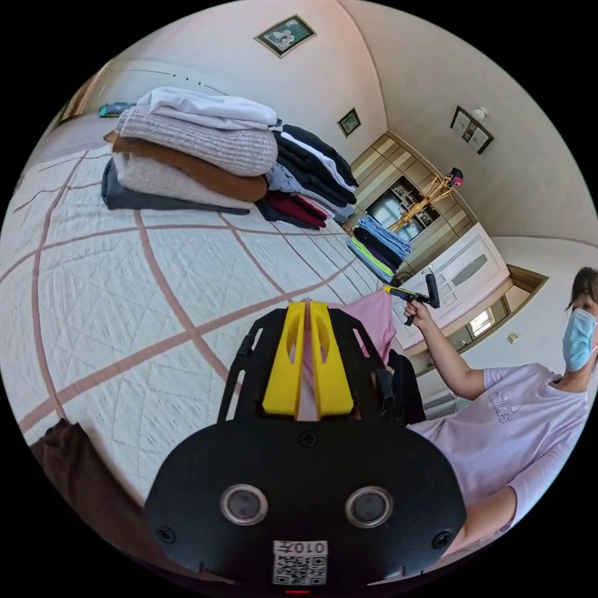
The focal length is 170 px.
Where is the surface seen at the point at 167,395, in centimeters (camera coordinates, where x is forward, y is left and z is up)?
(13.9, 14.5, -9.8)

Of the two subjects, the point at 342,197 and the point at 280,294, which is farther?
the point at 342,197

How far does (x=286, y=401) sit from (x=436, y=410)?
5.971ft

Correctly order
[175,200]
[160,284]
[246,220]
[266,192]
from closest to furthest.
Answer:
1. [160,284]
2. [175,200]
3. [246,220]
4. [266,192]

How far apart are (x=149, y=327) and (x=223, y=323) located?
0.349 feet

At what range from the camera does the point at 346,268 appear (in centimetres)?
78.9

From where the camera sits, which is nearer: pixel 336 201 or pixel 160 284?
pixel 160 284

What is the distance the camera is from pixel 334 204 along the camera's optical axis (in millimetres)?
655

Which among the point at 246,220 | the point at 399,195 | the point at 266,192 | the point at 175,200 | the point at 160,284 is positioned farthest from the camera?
the point at 399,195

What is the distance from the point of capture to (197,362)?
0.185 meters

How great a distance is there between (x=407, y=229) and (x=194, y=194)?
174.95 inches

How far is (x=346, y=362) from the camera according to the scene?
0.259ft

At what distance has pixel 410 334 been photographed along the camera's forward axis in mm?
2590

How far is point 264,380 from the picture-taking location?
72mm

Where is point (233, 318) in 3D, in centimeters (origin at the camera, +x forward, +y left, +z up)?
(25.9, 10.6, -2.1)

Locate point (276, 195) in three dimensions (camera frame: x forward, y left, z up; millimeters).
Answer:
(547, 88, 391)

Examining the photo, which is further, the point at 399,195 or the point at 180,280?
the point at 399,195

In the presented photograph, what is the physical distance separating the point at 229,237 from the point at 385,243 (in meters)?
1.036

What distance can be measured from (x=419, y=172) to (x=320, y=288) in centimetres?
455.1

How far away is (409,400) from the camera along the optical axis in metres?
0.551

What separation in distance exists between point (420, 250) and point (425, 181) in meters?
1.653

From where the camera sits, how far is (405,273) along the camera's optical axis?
11.605 feet

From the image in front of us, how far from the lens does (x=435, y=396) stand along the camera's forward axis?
1255 mm
